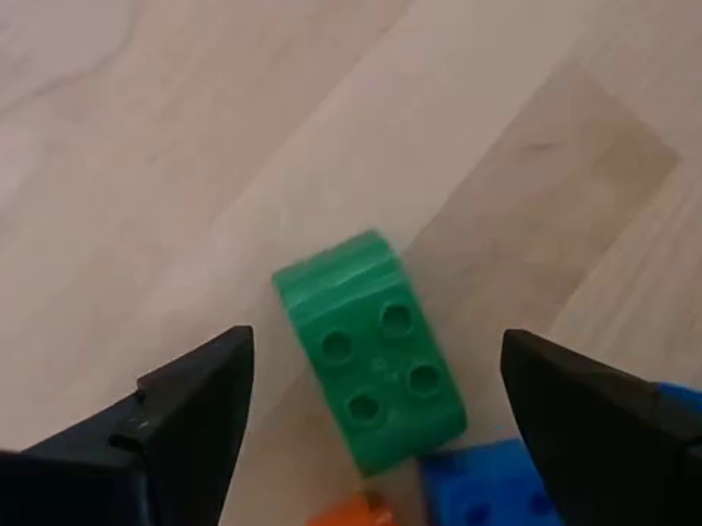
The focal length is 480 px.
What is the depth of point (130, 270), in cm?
13.7
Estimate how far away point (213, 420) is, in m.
0.08
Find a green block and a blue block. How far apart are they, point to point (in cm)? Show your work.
Green block: at (352, 307), depth ≈ 12.2 cm
Blue block: at (488, 499), depth ≈ 12.4 cm
Gap in the image plane ≈ 6.1 cm
Depth gap = 12.4 - 12.2 = 0.2 cm
Total distance = sqrt(gap in the image plane^2 + depth gap^2) = sqrt(6.1^2 + 0.2^2) = 6.1 cm
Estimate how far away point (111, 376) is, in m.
0.14
